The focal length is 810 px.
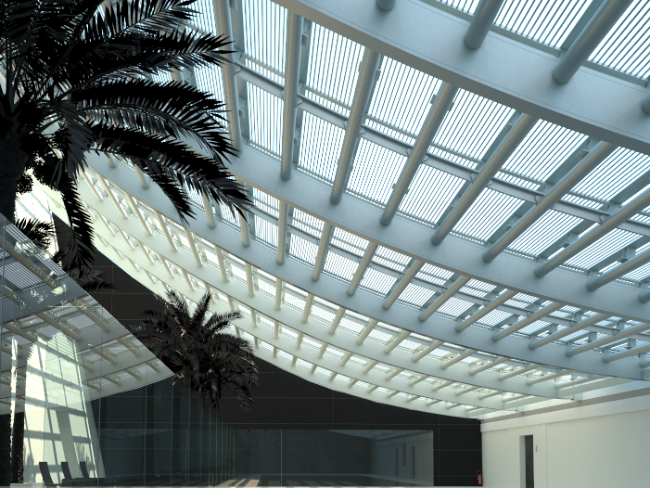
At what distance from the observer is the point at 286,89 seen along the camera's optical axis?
445 inches

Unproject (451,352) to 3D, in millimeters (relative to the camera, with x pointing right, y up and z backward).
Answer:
(3949, -3356, -25160)

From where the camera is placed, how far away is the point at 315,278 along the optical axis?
20.1 m

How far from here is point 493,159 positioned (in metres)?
10.7

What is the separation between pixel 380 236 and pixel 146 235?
13.9m

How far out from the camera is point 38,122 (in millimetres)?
8110

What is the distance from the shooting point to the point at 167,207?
2058 centimetres

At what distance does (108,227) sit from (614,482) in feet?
66.9

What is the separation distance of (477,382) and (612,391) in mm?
4257

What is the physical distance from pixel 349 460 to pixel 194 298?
10.7m

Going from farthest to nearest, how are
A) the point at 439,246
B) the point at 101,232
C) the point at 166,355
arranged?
the point at 101,232 → the point at 166,355 → the point at 439,246

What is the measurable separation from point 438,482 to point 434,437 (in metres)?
2.19

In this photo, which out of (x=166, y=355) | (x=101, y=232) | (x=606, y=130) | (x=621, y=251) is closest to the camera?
(x=606, y=130)

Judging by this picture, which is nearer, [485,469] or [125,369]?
[125,369]

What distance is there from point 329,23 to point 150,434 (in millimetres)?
5588

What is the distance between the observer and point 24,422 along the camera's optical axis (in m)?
5.12

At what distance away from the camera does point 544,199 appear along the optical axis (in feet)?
37.3

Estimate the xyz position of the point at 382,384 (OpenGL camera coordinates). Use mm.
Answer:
(2304, -5566, -31905)

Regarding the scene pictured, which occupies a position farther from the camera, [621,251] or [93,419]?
[621,251]

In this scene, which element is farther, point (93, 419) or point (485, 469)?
point (485, 469)

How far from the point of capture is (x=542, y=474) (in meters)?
29.3

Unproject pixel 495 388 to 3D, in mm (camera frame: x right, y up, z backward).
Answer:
(5580, -4668, -26066)

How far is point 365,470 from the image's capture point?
36063mm
